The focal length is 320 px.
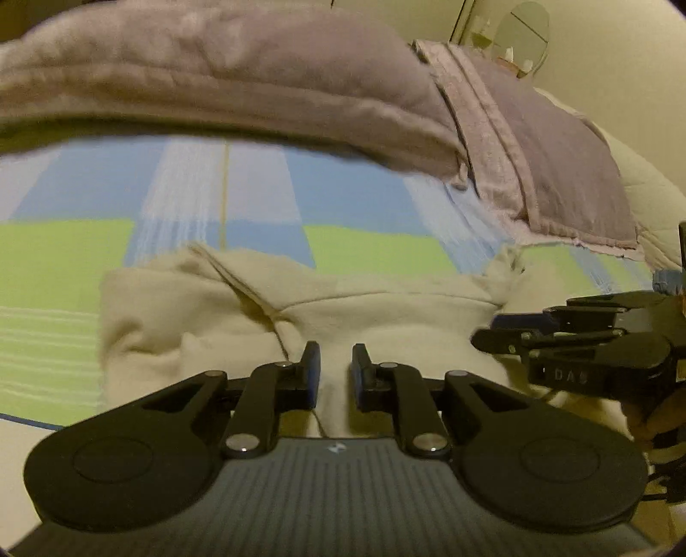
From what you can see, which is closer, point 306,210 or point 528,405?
point 528,405

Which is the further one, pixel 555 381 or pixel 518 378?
pixel 518 378

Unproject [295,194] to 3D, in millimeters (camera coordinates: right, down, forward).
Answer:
(-38, -80, 296)

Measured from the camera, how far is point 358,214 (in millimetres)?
301

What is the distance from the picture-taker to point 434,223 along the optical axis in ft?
1.100

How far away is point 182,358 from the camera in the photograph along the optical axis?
5.22 inches

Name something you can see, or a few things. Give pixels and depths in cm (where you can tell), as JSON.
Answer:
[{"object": "round mirror", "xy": [520, 34]}, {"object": "cream garment", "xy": [386, 317], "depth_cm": 17.3}]

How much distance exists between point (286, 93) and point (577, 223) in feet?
1.760

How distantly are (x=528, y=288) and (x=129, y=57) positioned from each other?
477mm

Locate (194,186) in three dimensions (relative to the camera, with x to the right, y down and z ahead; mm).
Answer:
(-129, -85, 264)

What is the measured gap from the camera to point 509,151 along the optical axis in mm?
419

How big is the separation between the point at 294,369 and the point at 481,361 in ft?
0.432

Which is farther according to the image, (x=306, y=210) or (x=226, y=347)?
(x=306, y=210)

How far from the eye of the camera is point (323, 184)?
32.5 cm

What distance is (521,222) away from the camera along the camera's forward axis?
413mm

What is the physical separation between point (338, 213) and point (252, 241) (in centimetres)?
9.4

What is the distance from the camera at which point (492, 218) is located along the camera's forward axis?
394 millimetres

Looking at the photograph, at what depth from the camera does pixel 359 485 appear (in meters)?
0.050
